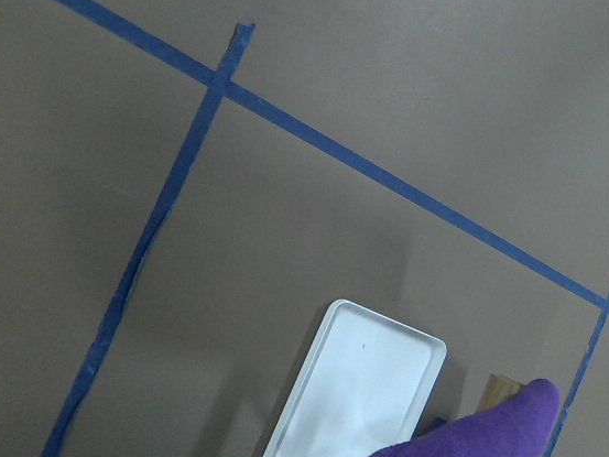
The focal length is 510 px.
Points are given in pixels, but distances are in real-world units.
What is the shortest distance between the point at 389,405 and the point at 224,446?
0.12 meters

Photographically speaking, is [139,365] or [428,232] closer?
[139,365]

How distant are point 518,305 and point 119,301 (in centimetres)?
31.3

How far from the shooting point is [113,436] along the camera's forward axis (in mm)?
307

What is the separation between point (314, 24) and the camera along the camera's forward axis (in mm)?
325

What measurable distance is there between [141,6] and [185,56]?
34 millimetres

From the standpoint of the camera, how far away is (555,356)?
44.9 centimetres

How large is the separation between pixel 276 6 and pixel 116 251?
0.573 ft

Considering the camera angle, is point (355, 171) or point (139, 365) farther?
point (355, 171)

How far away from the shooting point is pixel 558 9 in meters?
0.40

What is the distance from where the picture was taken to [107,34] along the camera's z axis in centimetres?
28.1

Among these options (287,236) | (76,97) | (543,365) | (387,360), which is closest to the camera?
(76,97)

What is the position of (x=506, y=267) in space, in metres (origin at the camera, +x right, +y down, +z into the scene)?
(0.165, 0.032, 0.413)

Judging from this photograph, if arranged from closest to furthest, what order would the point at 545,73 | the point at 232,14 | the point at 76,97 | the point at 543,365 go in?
the point at 76,97, the point at 232,14, the point at 545,73, the point at 543,365

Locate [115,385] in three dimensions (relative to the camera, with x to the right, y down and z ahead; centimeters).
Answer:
(-11.1, 9.3, 30.3)

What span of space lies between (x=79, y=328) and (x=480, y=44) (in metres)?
0.33

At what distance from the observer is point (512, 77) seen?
1.285 ft

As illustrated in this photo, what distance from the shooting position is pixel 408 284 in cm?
37.7

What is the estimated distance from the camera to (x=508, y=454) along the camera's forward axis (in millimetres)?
213

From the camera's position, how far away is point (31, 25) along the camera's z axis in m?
0.27

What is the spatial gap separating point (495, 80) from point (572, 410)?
31.3 centimetres

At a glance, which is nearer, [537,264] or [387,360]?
[387,360]

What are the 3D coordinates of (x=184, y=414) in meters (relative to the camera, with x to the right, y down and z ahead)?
(-0.075, 0.117, 0.322)
